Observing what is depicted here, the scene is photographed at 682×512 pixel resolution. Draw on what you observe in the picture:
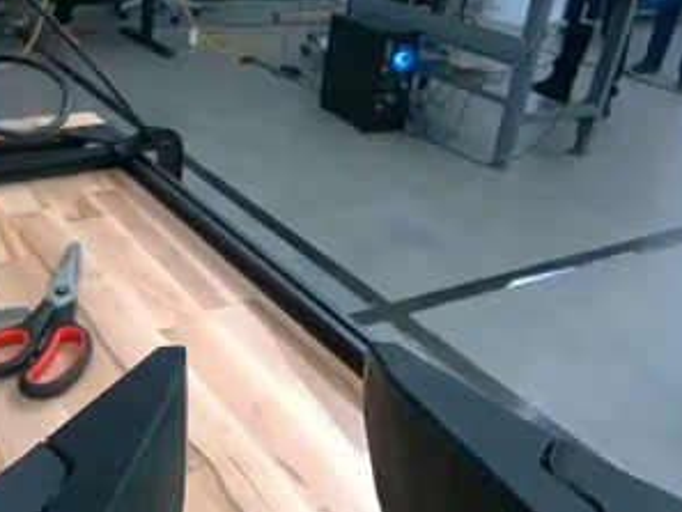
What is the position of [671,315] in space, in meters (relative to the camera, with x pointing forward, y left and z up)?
(2.526, -1.018, -0.188)

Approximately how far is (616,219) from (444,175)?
0.70 meters

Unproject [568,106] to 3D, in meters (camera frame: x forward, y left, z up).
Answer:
(3.700, -1.037, 0.695)

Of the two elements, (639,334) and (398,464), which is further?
(639,334)

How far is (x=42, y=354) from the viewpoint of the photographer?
453 mm

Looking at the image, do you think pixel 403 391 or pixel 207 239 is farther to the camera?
pixel 207 239

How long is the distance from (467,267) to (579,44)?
5.041 feet

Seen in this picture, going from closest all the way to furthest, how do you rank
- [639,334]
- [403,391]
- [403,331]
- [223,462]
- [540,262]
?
[403,391]
[223,462]
[403,331]
[639,334]
[540,262]

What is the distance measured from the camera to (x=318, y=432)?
0.45 metres

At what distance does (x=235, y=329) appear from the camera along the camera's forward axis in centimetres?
52.8

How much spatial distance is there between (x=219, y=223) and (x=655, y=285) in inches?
93.30

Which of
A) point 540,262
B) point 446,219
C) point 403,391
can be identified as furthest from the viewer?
point 446,219

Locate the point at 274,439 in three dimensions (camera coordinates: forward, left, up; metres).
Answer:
(0.435, 0.040, -0.107)

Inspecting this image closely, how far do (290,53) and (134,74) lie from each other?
1.09 meters

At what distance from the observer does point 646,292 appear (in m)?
2.65

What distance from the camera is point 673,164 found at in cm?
391.6

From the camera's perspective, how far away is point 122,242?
2.029 feet

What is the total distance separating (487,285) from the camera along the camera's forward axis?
2.53 m

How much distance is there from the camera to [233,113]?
3737 millimetres

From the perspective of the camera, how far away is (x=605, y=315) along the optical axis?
2458mm

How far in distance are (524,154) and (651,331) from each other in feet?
4.92

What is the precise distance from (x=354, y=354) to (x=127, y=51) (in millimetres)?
4465

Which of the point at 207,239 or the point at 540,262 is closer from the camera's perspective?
the point at 207,239
